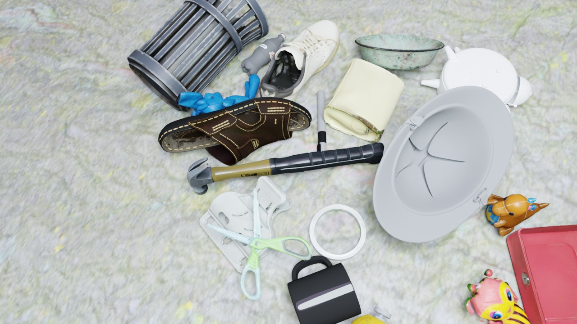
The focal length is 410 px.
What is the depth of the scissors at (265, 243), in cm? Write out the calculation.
Edge pixels: (205, 224), (260, 294)
Actual size across the line of sight ≈ 13.8 cm
Size in pixels = √((260 - 205)² + (294 - 224)²) = 89 px
Distance = focal length · actual size / size in pixels = 410 · 13.8 / 89 = 63.6 cm
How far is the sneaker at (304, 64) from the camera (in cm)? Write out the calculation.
Edge pixels: (332, 21), (260, 96)
Actual size across the line of sight ≈ 19.5 cm
Size in pixels = √((332 - 260)² + (96 - 21)²) = 104 px
Distance = focal length · actual size / size in pixels = 410 · 19.5 / 104 = 76.9 cm
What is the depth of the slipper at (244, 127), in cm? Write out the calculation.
Edge pixels: (167, 152), (308, 112)
Actual size across the line of sight ≈ 25.5 cm
Size in pixels = √((308 - 167)² + (152 - 112)²) = 147 px
Distance = focal length · actual size / size in pixels = 410 · 25.5 / 147 = 71.1 cm
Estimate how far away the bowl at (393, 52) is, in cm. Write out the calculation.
Edge pixels: (356, 43), (443, 43)
Actual size across the line of sight ≈ 16.0 cm
Size in pixels = 443 - 356 = 87 px
Distance = focal length · actual size / size in pixels = 410 · 16.0 / 87 = 75.4 cm
